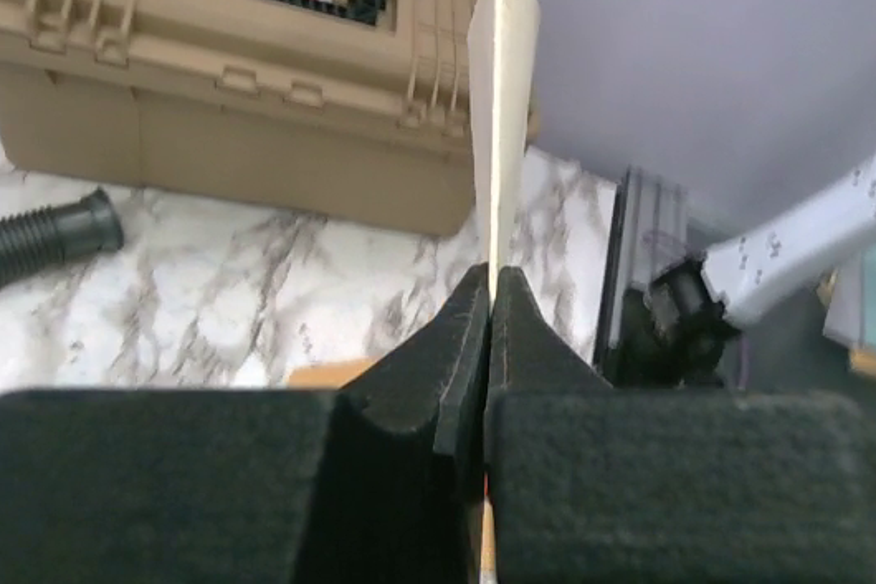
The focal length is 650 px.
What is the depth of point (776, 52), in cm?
76.5
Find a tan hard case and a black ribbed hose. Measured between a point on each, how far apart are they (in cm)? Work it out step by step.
Tan hard case: pixel (141, 73), depth ~ 47.0 cm
Black ribbed hose: pixel (45, 239), depth ~ 49.3 cm
Gap across the image ~ 15.1 cm
Depth gap = 49.3 - 47.0 = 2.3 cm
Straight-line distance = sqrt(gap across the image**2 + depth gap**2) = sqrt(15.1**2 + 2.3**2) = 15.3 cm
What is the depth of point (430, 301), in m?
0.64
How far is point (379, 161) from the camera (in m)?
0.58
